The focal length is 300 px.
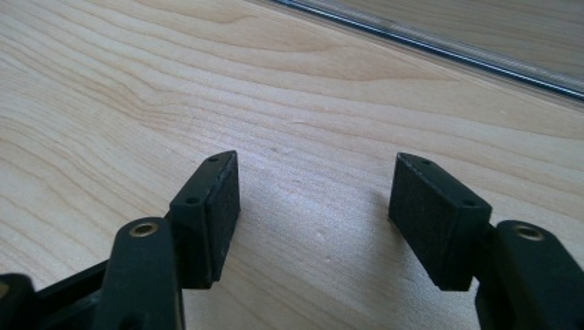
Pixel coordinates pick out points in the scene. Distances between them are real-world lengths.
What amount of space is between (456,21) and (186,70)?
5.62 inches

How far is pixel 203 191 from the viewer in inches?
2.62

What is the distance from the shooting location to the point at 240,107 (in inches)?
5.09

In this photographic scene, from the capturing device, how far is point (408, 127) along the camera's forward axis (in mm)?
125

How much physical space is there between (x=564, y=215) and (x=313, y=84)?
0.107 metres

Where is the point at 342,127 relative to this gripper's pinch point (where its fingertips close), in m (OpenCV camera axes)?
(0.012, -0.022, 0.012)

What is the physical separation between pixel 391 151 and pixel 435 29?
0.274ft

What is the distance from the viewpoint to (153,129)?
123mm

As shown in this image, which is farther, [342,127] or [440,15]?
[440,15]

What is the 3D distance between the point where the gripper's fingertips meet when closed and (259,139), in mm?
29

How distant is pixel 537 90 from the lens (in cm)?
13.5

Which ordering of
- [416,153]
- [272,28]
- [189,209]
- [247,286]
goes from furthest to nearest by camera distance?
1. [272,28]
2. [416,153]
3. [247,286]
4. [189,209]

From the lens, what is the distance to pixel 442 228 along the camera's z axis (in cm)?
6.3

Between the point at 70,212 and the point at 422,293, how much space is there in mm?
122

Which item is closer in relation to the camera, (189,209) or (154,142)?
(189,209)

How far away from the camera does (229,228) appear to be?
0.270ft

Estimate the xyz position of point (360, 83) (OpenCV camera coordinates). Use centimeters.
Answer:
(3.1, -3.7, 13.7)

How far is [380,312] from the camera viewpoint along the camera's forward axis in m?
0.090

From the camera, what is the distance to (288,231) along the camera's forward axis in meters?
0.103

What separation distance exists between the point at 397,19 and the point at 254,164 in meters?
0.114

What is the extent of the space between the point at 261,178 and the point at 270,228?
0.066 feet

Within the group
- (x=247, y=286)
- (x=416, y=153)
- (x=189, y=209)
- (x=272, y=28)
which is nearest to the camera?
(x=189, y=209)

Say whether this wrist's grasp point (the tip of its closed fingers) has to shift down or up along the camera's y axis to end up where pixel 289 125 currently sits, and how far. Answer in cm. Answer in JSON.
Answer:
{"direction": "up", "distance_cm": 2.3}

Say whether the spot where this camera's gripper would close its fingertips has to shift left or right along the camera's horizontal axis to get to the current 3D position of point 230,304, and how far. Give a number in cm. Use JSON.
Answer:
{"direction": "left", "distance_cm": 2.7}

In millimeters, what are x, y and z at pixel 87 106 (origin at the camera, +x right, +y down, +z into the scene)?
(-89, -25, 130)

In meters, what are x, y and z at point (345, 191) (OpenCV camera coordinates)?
(0.020, 0.010, 0.110)
